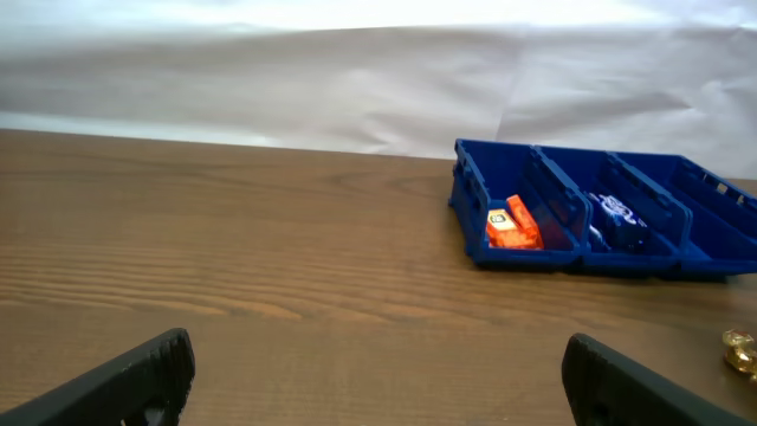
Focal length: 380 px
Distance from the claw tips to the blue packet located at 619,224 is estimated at 40 cm.
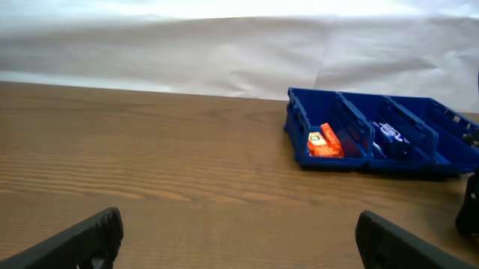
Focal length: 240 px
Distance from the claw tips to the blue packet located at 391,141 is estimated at 40 cm.
